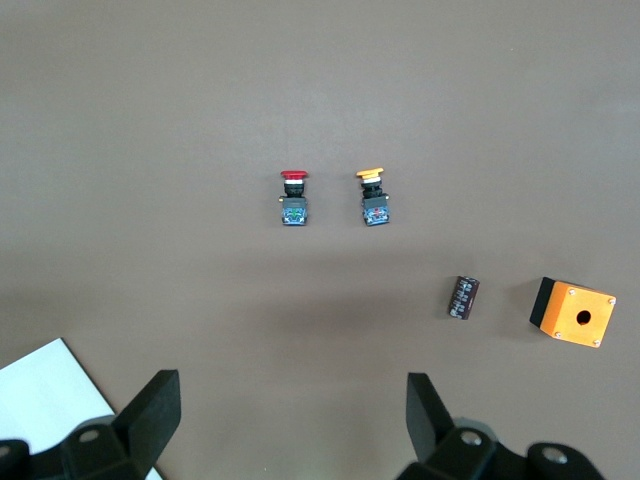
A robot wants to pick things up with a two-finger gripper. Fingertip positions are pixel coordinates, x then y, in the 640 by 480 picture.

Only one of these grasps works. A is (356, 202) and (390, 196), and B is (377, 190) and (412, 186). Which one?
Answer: A

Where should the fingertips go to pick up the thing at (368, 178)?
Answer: [[354, 200], [391, 194]]

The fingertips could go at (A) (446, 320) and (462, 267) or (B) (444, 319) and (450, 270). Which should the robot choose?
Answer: A

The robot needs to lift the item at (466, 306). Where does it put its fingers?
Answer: [[443, 289], [478, 299]]

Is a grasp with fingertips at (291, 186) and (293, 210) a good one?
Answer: No

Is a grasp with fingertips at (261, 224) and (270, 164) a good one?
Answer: No

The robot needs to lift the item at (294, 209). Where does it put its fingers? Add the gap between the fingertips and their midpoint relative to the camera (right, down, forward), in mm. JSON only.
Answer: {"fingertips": [[275, 198], [313, 198]], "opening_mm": 56, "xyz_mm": [-42, -64, 577]}

